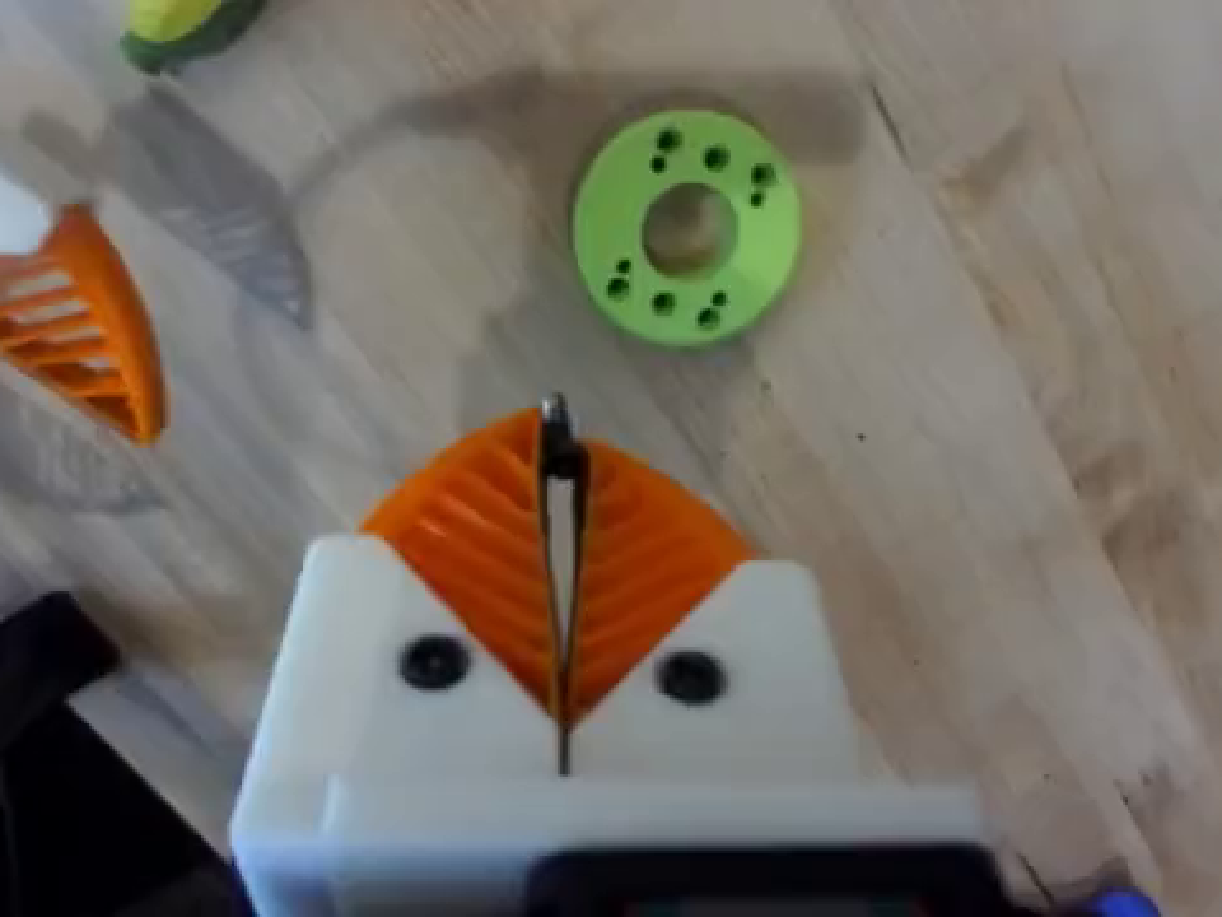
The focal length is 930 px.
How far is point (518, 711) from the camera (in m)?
0.136
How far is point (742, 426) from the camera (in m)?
0.405
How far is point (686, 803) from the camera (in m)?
0.112
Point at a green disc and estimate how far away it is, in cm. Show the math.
Location: (683, 301)
Endpoints: (687, 110), (687, 345)
Span in the image = 345 - 110 = 235 px
Physical span: about 8.8 cm
Distance = focal length * physical span / span in the image = 930 * 8.8 / 235 = 34.8 cm
